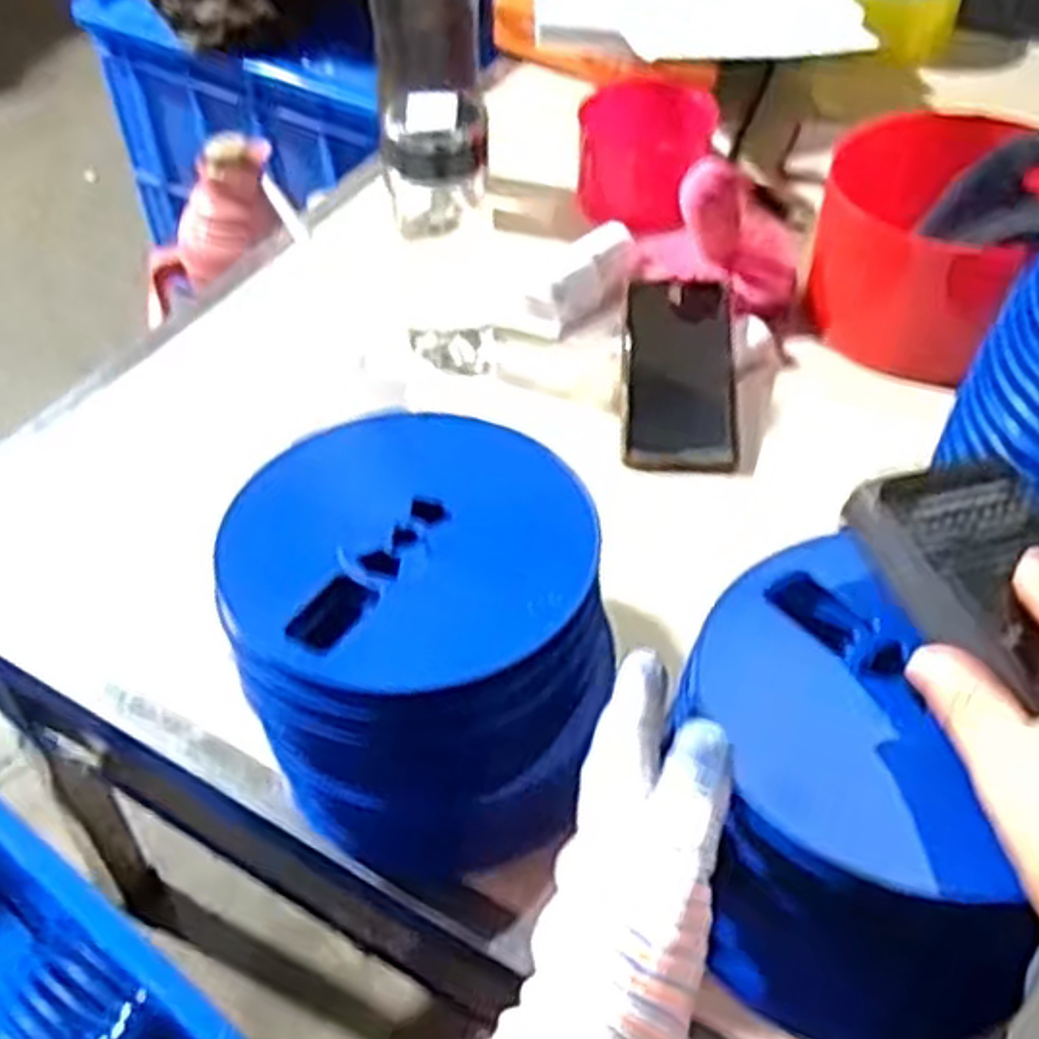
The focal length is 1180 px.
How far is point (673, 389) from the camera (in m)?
0.801
